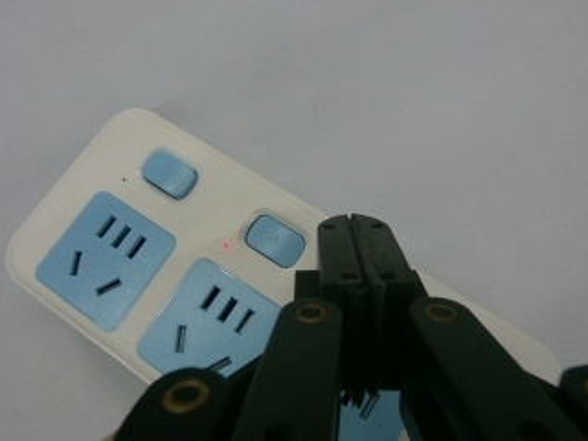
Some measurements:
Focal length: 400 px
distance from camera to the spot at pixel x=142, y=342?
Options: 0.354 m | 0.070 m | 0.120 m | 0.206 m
0.120 m

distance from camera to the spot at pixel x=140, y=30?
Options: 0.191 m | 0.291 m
0.191 m

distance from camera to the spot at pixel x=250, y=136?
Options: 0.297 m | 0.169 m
0.169 m

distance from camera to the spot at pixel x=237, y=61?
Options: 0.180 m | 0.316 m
0.180 m

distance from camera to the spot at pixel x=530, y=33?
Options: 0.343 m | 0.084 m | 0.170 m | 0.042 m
0.170 m

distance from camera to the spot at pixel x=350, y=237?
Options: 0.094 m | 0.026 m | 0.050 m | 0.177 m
0.094 m

